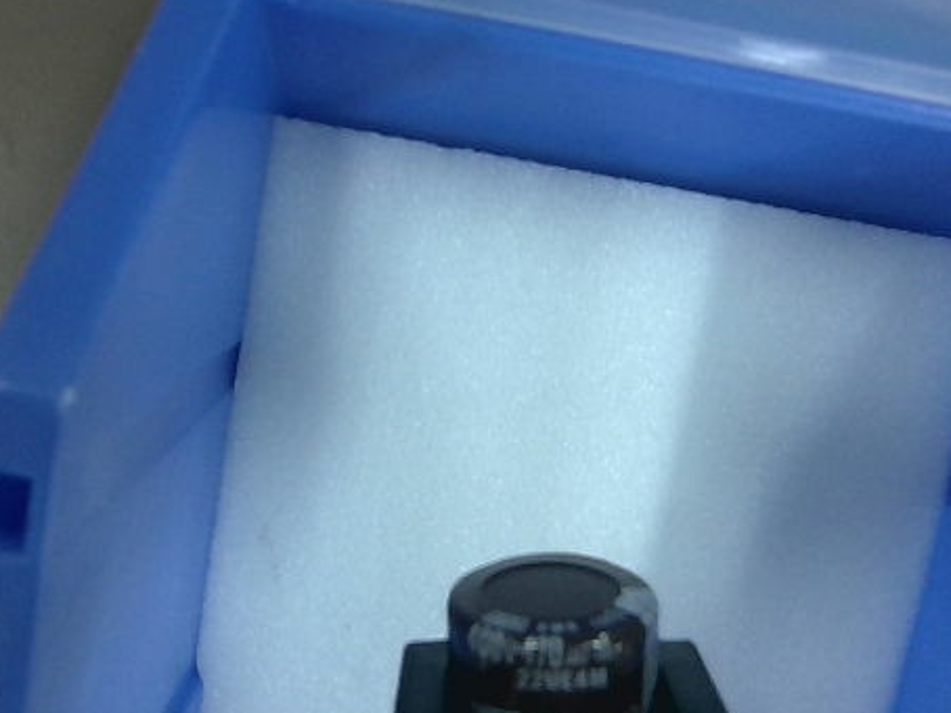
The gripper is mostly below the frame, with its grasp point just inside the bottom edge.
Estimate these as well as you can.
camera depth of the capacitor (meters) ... 0.131
